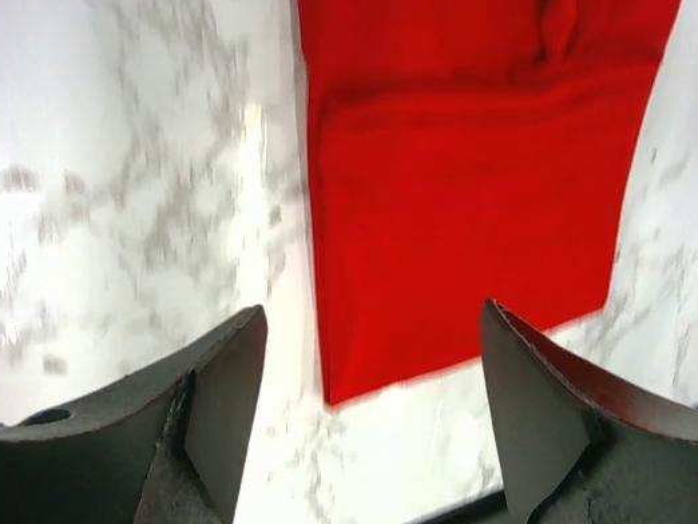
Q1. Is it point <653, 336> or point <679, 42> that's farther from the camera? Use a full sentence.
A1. From the camera's viewpoint, the farther of point <653, 336> and point <679, 42> is point <653, 336>.

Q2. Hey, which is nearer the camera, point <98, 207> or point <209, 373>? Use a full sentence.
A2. Of the two, point <98, 207> and point <209, 373>, the one nearest the camera is point <209, 373>.

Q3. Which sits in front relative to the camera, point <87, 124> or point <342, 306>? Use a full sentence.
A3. When point <87, 124> and point <342, 306> are compared by distance to the camera, the closer is point <87, 124>.

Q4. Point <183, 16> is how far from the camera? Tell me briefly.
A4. Point <183, 16> sits 217 mm from the camera.

